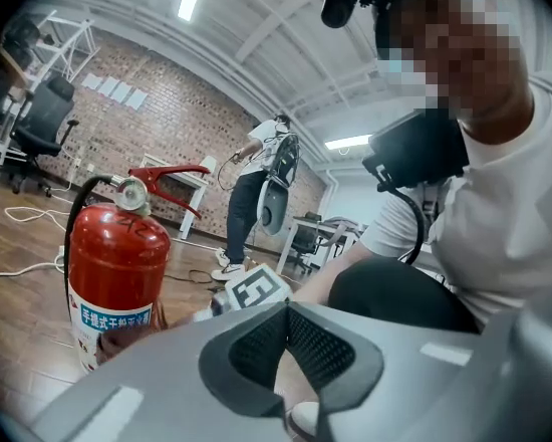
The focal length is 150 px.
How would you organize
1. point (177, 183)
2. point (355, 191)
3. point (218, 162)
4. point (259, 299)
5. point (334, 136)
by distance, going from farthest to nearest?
point (355, 191) → point (334, 136) → point (218, 162) → point (177, 183) → point (259, 299)

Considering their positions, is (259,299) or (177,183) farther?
(177,183)

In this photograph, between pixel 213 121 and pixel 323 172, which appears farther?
pixel 323 172

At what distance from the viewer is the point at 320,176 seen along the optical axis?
3400 mm

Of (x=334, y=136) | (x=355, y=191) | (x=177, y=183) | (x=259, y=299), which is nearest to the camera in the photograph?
(x=259, y=299)

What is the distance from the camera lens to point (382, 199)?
254.4 cm

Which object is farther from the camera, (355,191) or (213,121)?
(355,191)

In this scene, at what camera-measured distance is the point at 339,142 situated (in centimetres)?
203.9

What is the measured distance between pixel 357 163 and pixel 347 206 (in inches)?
36.47

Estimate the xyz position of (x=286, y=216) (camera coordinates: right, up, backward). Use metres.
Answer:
(0.206, 0.091, -2.985)

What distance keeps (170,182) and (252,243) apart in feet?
5.030

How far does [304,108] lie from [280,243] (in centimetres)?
250.0

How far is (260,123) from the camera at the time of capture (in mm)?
2311

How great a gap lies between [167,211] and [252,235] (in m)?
1.339

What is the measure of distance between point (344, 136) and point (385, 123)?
0.776 metres

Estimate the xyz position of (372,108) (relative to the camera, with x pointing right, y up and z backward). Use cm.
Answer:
(120.8, 148.7, -150.1)

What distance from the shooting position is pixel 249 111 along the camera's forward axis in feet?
7.055

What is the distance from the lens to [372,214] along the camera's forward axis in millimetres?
2601

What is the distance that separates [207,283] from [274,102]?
246.1 cm

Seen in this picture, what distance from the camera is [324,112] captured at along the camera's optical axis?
204.4 cm

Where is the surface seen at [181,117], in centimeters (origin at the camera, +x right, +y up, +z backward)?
(-123.7, 134.1, -161.6)

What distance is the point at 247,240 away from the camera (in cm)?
253.2

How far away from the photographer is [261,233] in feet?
8.741
